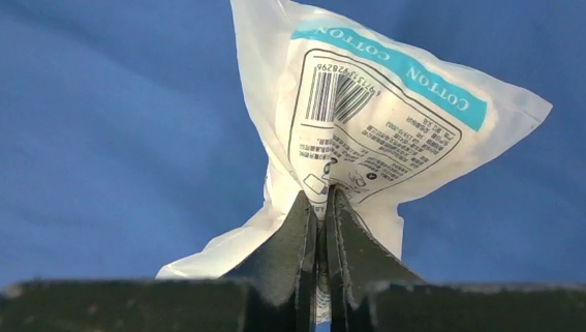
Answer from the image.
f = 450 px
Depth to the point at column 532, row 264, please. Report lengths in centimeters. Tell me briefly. The range from the camera to the point at column 532, row 264 is 26.7 centimeters.
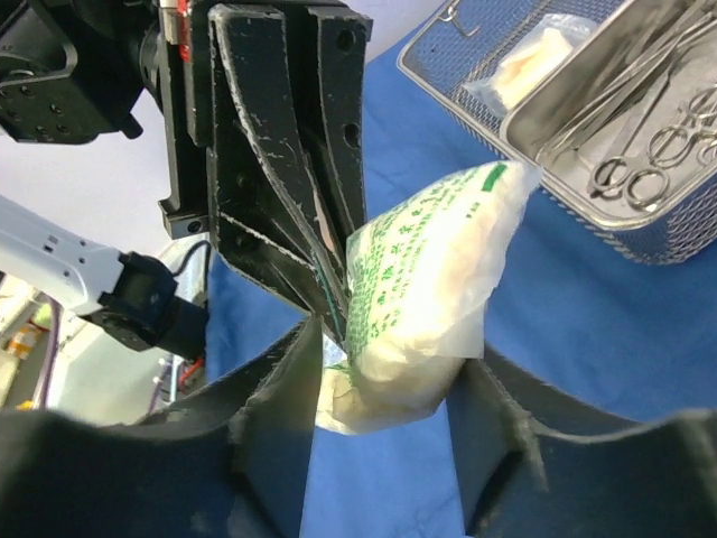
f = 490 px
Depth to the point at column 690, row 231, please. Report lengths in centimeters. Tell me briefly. The range from the camera to the point at column 690, row 231 is 24.5 centimeters.
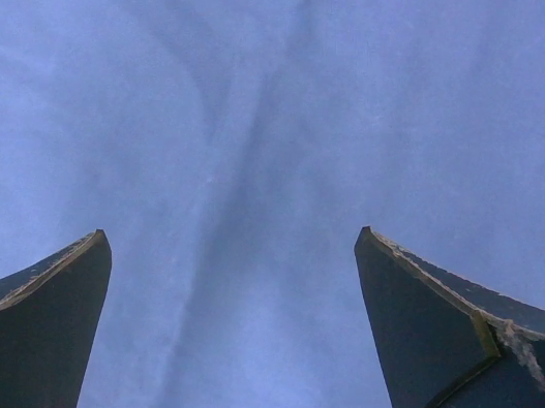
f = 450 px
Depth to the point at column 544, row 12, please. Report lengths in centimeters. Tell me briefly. The range from the camera to the point at column 544, row 12 is 28.8 centimeters.
